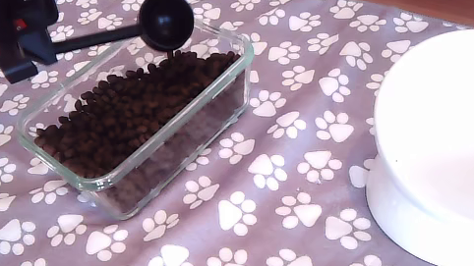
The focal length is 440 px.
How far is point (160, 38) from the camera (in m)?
0.341
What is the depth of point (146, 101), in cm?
37.8
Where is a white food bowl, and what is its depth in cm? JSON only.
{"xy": [436, 182], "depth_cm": 27.3}
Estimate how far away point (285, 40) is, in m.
0.453
